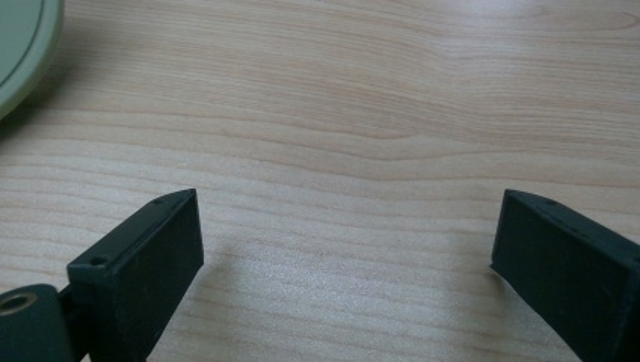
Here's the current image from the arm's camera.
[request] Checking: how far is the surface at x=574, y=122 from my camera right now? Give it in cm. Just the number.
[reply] 12.7
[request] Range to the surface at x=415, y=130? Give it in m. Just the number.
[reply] 0.127
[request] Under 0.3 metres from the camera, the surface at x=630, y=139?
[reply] Yes.
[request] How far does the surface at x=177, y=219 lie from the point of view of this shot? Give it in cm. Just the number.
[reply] 7.2
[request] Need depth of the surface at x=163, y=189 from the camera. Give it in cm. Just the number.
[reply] 11.6
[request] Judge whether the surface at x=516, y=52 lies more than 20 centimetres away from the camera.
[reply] No.
